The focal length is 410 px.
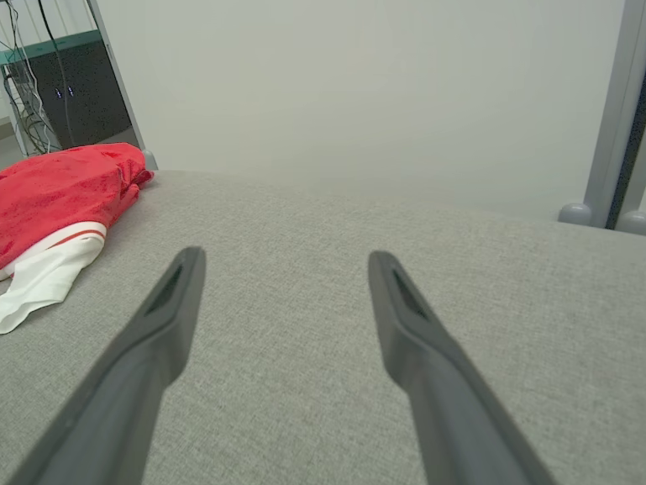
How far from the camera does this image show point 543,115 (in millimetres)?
563

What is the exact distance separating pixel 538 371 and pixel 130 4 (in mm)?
1004

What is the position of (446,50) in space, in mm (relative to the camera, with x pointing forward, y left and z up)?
(583, -172, 270)

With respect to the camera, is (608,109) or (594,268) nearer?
(594,268)

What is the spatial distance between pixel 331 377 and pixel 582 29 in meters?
0.521

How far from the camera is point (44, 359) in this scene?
26.2cm

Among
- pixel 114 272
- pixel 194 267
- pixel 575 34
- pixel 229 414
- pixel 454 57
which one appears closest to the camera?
pixel 194 267

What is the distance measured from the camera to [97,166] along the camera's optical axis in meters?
0.404

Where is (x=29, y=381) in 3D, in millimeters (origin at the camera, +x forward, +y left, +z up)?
(248, 189, -90)

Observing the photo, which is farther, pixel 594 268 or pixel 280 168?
pixel 280 168

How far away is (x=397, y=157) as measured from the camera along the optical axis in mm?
705

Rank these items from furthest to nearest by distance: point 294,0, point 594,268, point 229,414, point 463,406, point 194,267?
point 294,0 > point 594,268 > point 229,414 > point 194,267 > point 463,406

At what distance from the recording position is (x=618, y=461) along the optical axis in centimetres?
17.7

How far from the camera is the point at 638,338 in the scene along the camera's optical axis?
0.765 feet

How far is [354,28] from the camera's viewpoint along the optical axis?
0.632 metres

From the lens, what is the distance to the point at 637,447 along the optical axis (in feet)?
0.593

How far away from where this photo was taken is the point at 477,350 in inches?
9.21

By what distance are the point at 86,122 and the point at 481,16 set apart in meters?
1.710

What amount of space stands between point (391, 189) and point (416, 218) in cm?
36.9

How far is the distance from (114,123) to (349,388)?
1951 millimetres

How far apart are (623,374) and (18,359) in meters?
0.366

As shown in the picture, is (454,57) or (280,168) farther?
(280,168)

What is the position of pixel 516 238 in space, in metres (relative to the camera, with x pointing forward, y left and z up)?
(0.343, -0.156, 0.004)
